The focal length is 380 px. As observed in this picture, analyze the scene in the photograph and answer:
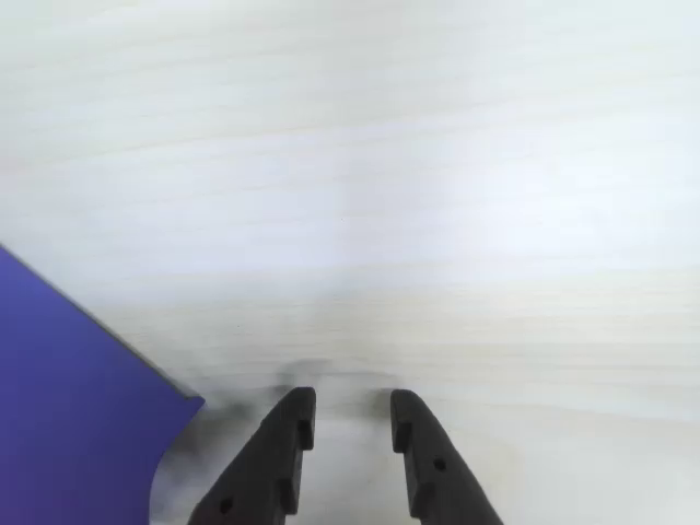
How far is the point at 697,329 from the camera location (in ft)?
0.38
